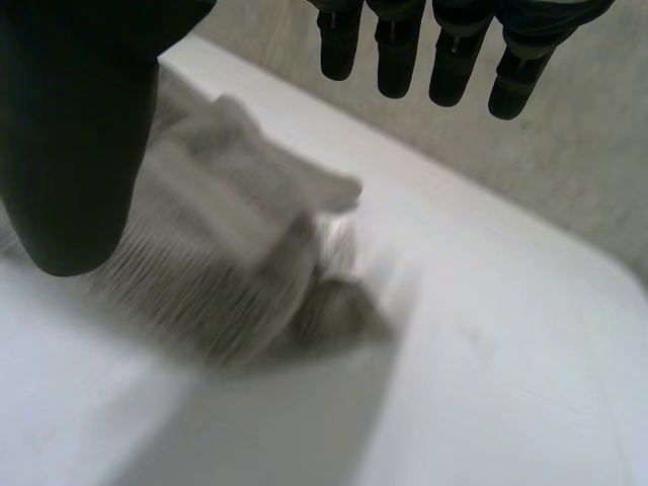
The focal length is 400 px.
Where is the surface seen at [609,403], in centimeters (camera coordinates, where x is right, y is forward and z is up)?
(20.8, 28.5, -11.8)

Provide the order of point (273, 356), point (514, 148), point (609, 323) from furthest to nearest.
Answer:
1. point (514, 148)
2. point (609, 323)
3. point (273, 356)

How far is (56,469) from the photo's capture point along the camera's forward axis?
138mm

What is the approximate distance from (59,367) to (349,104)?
576 mm

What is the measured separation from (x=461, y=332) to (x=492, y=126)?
0.405 m

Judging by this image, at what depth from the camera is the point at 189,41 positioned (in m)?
0.658

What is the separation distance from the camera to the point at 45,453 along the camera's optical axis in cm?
14.0

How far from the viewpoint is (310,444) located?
0.585 feet

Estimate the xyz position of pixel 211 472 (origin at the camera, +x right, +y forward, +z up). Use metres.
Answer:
(-0.043, 0.155, -0.091)

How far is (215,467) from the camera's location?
0.156 meters

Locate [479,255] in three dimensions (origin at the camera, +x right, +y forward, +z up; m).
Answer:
(0.160, 0.401, -0.016)

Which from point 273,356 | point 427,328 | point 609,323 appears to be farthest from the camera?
point 609,323

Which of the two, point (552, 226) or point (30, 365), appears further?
point (552, 226)

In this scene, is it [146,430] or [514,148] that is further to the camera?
[514,148]

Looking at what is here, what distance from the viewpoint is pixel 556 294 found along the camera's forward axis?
0.400 meters

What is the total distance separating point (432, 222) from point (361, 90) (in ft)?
1.001

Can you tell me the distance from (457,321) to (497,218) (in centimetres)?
27.8

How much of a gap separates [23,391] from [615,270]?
65.5 centimetres

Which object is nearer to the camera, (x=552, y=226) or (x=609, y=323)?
(x=609, y=323)

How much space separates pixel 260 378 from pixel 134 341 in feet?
0.205

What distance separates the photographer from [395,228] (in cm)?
37.7

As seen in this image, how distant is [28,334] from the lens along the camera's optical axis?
0.171 meters

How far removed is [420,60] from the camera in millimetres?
579
